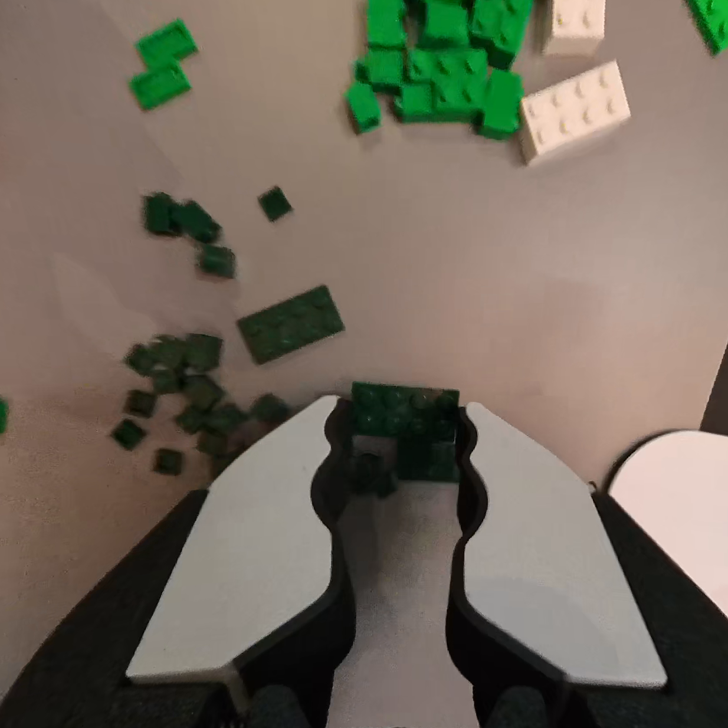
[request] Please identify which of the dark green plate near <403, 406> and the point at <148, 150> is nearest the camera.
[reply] The dark green plate near <403, 406>.
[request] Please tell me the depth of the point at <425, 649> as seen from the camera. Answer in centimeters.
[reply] 17.0 centimeters.
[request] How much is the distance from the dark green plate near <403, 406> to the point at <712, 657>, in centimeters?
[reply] 9.6 centimeters.
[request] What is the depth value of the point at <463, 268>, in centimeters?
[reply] 16.9 centimeters.
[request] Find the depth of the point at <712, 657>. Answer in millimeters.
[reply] 55 millimeters.
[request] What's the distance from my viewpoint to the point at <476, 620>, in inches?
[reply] 2.5 inches.
